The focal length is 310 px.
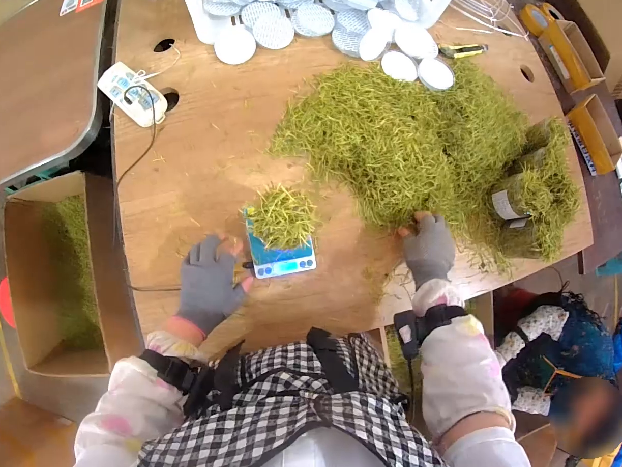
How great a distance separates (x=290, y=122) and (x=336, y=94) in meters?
0.109

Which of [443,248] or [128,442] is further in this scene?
[443,248]

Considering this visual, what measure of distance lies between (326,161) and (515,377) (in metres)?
1.185

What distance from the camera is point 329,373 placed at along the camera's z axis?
1.155 feet

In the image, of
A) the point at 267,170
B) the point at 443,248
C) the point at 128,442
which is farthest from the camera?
the point at 267,170

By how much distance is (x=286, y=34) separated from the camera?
1.833 ft

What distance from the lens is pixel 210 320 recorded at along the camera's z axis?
1.341ft

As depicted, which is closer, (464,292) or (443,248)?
(443,248)

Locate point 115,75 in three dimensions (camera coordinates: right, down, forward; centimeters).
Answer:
(-39.4, -33.2, 49.3)

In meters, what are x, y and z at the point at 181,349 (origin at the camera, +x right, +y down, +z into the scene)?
(-0.159, 0.144, 0.346)

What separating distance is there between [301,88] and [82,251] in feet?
3.923

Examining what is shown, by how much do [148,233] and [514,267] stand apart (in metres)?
0.782

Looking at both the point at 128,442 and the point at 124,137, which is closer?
the point at 128,442

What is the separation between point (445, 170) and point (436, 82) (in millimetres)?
225

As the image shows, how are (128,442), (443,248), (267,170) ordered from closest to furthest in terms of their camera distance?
(128,442) → (443,248) → (267,170)

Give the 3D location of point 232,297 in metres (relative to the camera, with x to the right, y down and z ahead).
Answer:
(-0.113, 0.092, 0.436)

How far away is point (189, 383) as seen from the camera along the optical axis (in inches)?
14.24

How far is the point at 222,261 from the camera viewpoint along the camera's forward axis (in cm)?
44.5

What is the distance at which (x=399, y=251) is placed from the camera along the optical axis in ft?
1.895

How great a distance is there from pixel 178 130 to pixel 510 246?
71.6 centimetres

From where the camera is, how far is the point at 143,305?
51.1cm

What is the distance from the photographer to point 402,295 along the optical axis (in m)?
0.574

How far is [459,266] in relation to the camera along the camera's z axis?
0.591m
